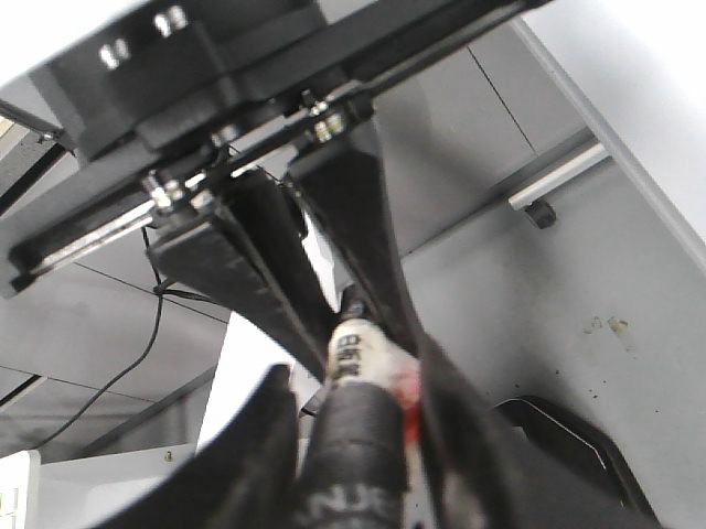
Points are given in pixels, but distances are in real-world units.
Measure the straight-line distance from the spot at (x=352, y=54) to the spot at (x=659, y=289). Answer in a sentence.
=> The distance of the spot at (x=352, y=54) from the spot at (x=659, y=289) is about 1.024 metres.
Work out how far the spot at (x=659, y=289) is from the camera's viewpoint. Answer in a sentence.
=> The distance from the camera to the spot at (x=659, y=289) is 0.978 metres.
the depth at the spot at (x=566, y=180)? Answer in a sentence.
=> The spot at (x=566, y=180) appears at a camera distance of 1.110 metres.
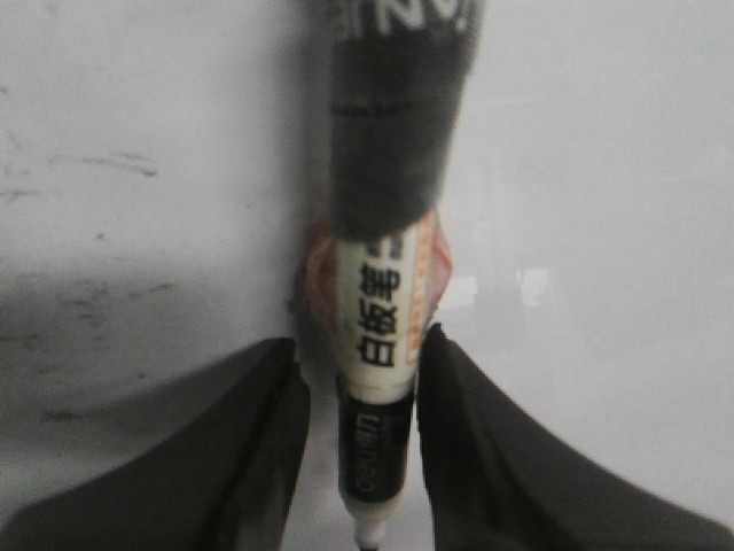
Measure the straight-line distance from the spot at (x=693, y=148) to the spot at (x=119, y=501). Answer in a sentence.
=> The distance of the spot at (x=693, y=148) from the spot at (x=119, y=501) is about 0.121 metres.
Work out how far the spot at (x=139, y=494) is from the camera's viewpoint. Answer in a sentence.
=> The distance from the camera to the spot at (x=139, y=494) is 0.068 metres.
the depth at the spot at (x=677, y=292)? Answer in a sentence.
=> The spot at (x=677, y=292) appears at a camera distance of 0.140 metres.
